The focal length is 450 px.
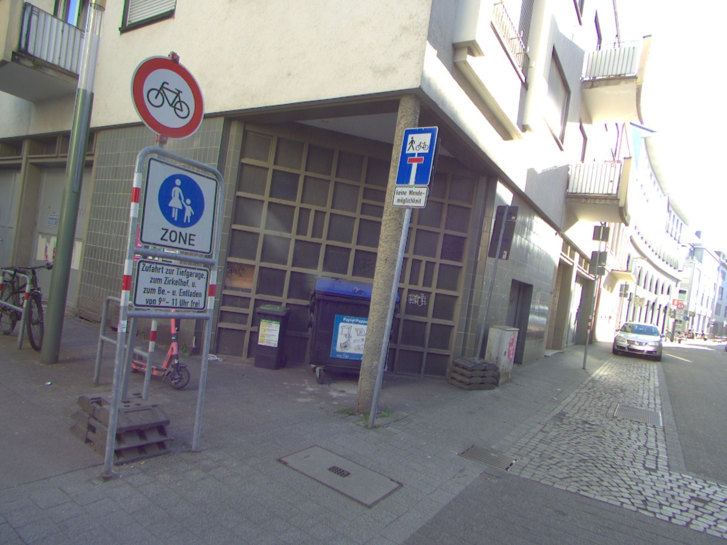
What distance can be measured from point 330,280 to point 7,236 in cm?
1099

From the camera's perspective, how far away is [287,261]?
7.29m

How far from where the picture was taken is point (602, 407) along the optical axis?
25.4 feet

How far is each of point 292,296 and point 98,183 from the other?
4.85 m

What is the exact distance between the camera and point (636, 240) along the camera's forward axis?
1548 inches

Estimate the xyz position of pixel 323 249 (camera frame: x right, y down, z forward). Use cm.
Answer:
(-65, -37, 736)

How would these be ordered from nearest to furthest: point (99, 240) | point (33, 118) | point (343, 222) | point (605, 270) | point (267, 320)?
point (267, 320)
point (343, 222)
point (99, 240)
point (33, 118)
point (605, 270)

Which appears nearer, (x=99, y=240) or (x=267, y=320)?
(x=267, y=320)

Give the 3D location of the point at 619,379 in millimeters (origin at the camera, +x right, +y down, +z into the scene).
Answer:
(6493, 2617, 11175)

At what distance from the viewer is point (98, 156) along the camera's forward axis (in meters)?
9.03

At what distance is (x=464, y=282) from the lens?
784 centimetres

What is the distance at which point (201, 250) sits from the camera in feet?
11.2

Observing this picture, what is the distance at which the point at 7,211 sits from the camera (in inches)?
494

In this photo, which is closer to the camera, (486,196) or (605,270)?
(486,196)

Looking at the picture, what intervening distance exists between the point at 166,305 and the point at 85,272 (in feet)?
23.3

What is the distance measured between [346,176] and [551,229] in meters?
6.84

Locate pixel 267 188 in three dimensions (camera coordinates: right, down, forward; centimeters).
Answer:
(-151, -128, 718)

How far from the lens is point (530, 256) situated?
33.7 feet

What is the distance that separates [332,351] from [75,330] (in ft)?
15.8

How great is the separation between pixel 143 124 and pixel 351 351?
3908mm

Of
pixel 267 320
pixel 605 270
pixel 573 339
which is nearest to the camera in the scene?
pixel 267 320

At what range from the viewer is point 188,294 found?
3.37 m

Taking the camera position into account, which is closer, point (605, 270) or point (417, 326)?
point (417, 326)
